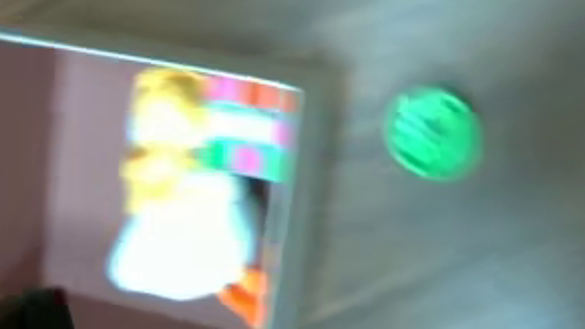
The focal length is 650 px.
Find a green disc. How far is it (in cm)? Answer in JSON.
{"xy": [431, 127], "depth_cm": 37.5}
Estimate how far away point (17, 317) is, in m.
0.082
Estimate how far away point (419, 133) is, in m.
0.377
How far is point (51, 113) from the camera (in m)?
0.436
